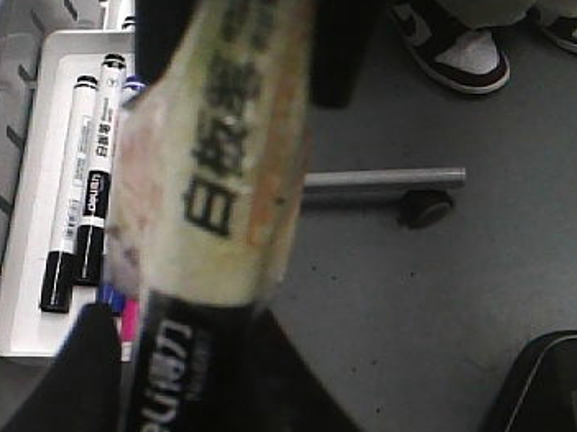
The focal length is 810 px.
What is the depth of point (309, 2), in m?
0.090
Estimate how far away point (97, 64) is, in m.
0.492
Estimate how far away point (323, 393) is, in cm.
8.9
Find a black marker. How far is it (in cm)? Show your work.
Position in the image: (61, 266)
Endpoints: (54, 311), (91, 75)
Size in pixels = sqrt((91 - 54)**2 + (311 - 75)**2) = 239 px
Actual size ~ 14.1 cm
Depth = focal length * actual size / size in pixels = 810 * 14.1 / 239 = 47.8 cm
